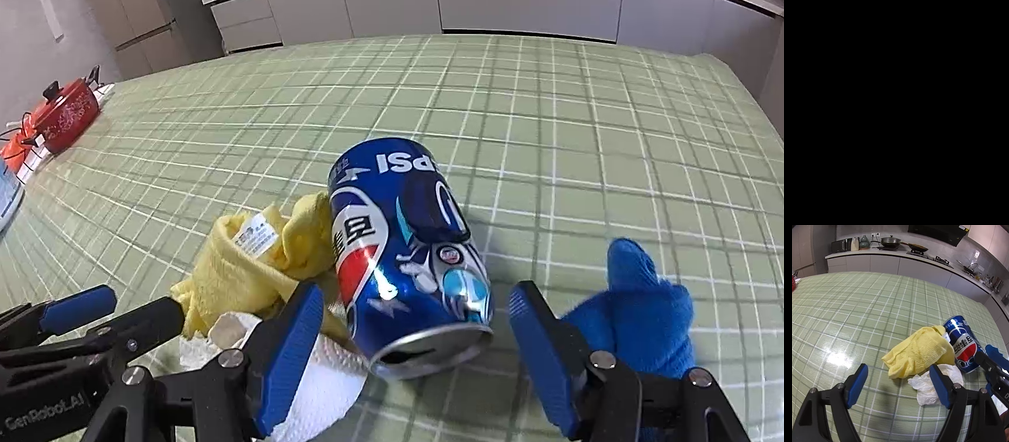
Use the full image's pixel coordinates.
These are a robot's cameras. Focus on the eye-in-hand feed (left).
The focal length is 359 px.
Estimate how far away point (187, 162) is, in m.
0.306
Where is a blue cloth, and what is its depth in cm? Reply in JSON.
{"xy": [646, 301], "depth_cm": 10.6}
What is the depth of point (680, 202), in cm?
19.3
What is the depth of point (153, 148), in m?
0.343
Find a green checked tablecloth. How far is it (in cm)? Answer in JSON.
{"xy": [587, 153], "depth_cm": 23.5}
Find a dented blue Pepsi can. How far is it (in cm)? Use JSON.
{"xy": [411, 258], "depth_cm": 12.9}
